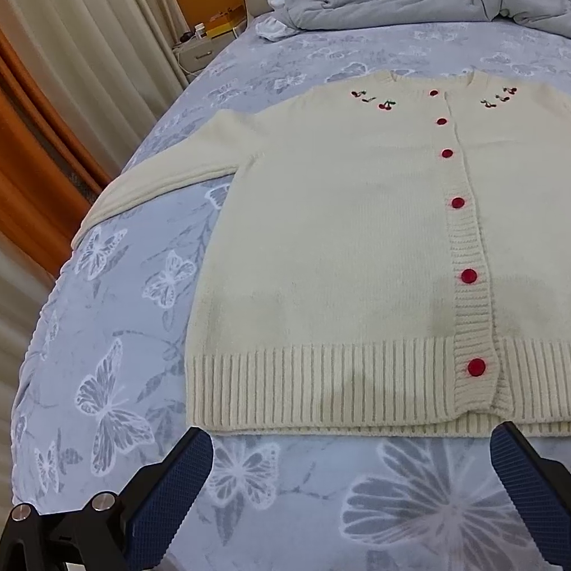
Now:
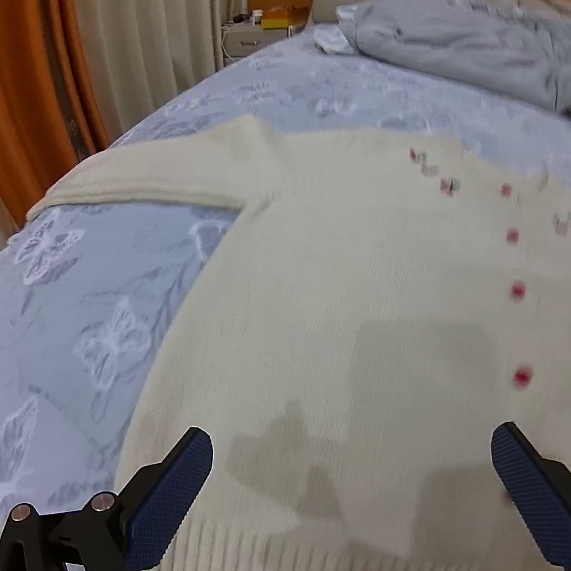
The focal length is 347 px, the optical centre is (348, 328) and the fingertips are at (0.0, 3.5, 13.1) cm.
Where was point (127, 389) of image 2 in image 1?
[185, 300]
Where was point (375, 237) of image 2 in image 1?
[335, 156]
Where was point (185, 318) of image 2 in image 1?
[215, 242]
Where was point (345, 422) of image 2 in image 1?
[340, 268]
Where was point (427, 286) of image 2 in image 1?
[378, 175]
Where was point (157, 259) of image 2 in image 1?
[188, 220]
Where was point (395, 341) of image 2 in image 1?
[361, 212]
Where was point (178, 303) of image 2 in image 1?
[208, 238]
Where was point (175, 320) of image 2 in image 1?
[208, 246]
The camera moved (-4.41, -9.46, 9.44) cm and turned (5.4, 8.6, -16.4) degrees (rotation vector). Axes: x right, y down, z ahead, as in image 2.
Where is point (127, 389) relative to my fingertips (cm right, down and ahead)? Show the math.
Match in image 1: (185, 300)
Lens distortion: too large to triangulate
Depth by eye ≈ 20.5 cm
Right of the camera ≈ -15.5 cm
Down from the camera ≈ 4.3 cm
From the fingertips = (right, down, depth) − fingertips = (-15.5, 4.3, 20.5) − (0.0, 3.5, 13.1) = (-15.5, 0.8, 7.4) cm
If I closed now, would that point be between the fingertips? no
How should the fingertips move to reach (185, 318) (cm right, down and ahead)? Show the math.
Match in image 1: (215, 242)
Lens distortion: too large to triangulate
Depth by eye ≈ 22.7 cm
Right of the camera ≈ -11.5 cm
Down from the camera ≈ -0.7 cm
From the fingertips = (right, down, depth) − fingertips = (-11.5, -0.7, 22.7) − (0.0, 3.5, 13.1) = (-11.5, -4.2, 9.6) cm
If I closed now, would that point be between the fingertips? no
